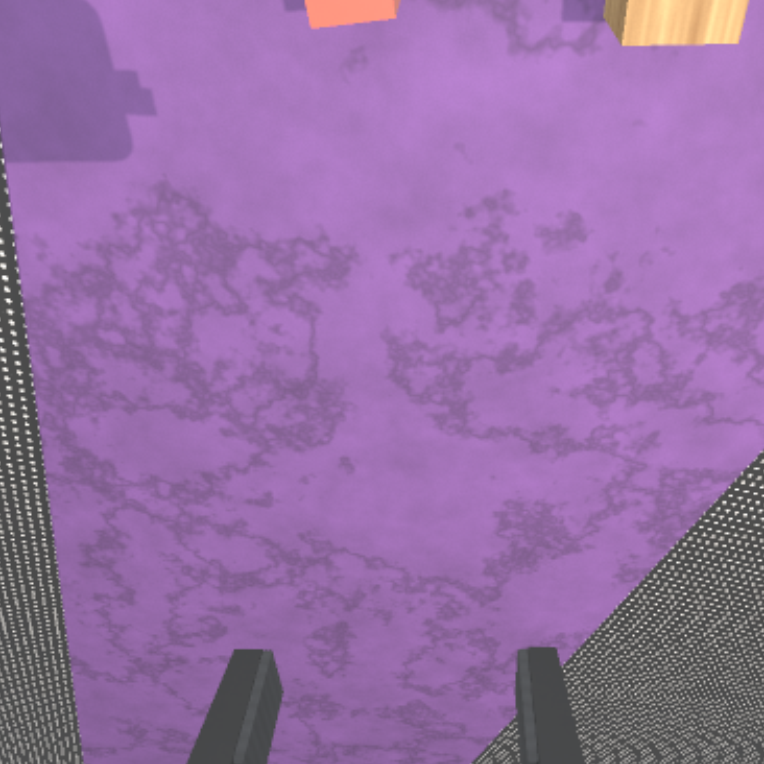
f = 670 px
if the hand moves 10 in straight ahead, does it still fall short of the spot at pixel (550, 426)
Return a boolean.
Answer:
true
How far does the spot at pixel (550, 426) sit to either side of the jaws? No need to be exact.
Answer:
The horizontal offset in the image from the tool tip to the spot at pixel (550, 426) is 3 in to the right.
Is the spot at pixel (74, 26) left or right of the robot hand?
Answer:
To bring the tool in line with the spot at pixel (74, 26), nudge it left.
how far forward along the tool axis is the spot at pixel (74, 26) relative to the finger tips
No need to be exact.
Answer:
The along-axis distance from the fingertips to the spot at pixel (74, 26) works out to 13 in.
